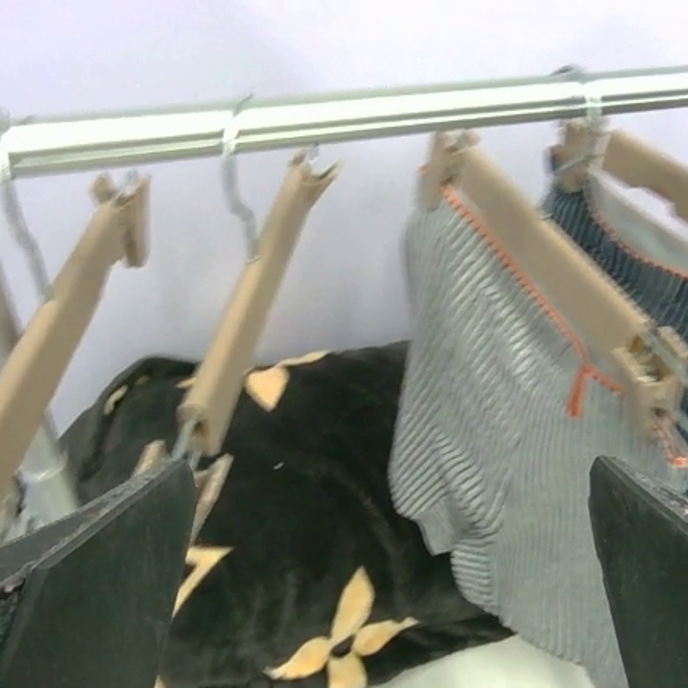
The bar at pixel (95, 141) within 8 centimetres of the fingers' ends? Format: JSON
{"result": false}
